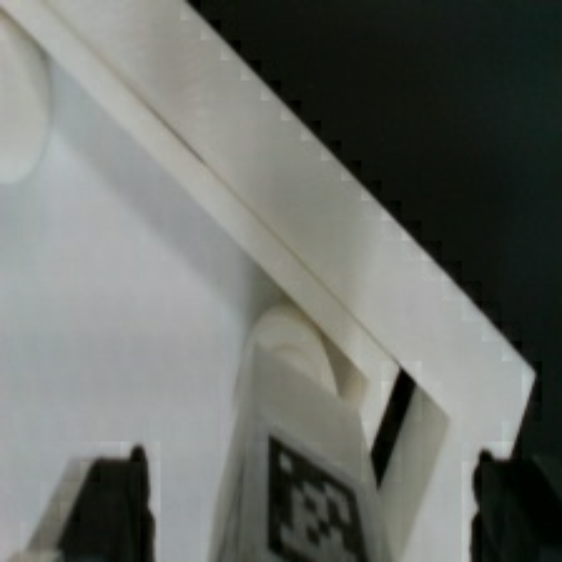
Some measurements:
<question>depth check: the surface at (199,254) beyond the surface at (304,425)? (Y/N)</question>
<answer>Y</answer>
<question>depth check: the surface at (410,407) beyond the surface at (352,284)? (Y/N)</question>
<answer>Y</answer>
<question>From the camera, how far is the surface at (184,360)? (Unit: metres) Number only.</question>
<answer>0.144</answer>
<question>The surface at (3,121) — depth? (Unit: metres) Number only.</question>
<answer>0.127</answer>
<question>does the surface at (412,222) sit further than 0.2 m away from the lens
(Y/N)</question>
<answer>N</answer>
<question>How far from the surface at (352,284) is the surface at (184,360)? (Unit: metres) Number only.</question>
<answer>0.064</answer>
